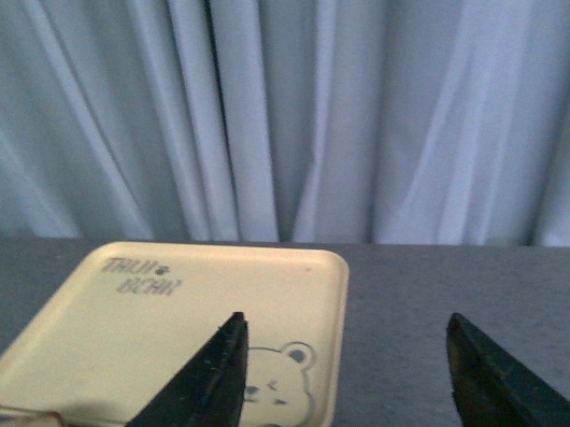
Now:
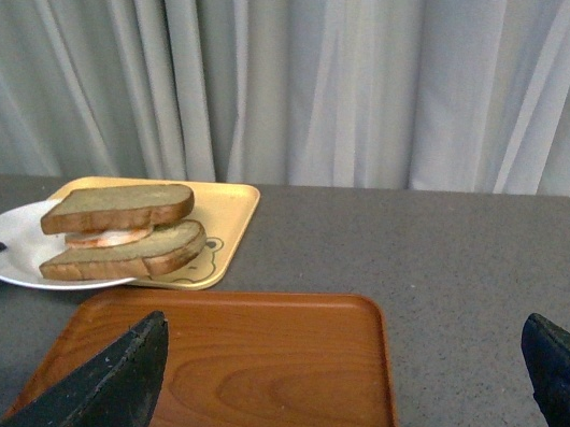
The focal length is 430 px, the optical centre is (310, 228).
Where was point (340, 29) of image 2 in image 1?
[476, 43]
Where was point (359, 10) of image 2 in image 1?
[504, 13]
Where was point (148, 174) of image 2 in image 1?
[191, 233]
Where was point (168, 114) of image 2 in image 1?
[217, 162]
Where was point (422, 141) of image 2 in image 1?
[567, 187]
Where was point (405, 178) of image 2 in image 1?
[531, 229]
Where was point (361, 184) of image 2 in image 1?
[473, 240]
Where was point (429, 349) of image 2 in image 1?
out of view
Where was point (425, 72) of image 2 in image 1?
out of view
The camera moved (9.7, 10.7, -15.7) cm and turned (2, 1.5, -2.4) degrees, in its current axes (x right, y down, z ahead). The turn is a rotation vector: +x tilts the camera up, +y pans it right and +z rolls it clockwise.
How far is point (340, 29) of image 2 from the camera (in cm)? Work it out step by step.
Same point in image 1: (476, 43)
Lens distortion: small
Without the rotation = (476, 43) rotated by (-2, -1.5, 2.4) degrees = (468, 69)
Shift in x = 468 - 340 = 128 px
Pixels from centre = 468 - 310 = 158 px
Depth = (focal length · move right - pixels from centre · move ahead) / shift = (430 · 9.7 - 158 · (-15.7)) / 128 = (4171 - (-2480.6)) / 128 = 6651.6 / 128 = 52.0 cm
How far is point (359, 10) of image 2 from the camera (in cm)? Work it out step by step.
Same point in image 1: (504, 13)
Lens distortion: small
Without the rotation = (504, 13) rotated by (-2, -1.5, 2.4) degrees = (496, 42)
Shift in x = 496 - 359 = 137 px
Pixels from centre = 496 - 310 = 186 px
Depth = (focal length · move right - pixels from centre · move ahead) / shift = (430 · 9.7 - 186 · (-15.7)) / 137 = (4171 - (-2920.2)) / 137 = 7091.2 / 137 = 51.8 cm
